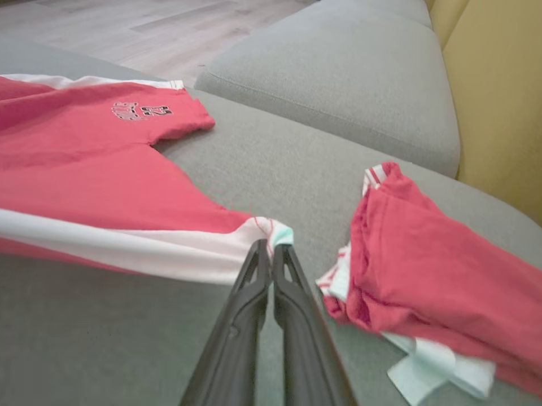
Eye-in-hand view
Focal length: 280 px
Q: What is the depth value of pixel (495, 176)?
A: Close to 0.467m.
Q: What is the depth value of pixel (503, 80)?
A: Close to 0.541m.
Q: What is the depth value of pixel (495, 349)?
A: Close to 0.182m.
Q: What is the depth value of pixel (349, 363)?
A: Close to 0.177m.
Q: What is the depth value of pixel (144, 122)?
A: Close to 0.294m.
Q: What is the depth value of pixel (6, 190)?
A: Close to 0.175m.
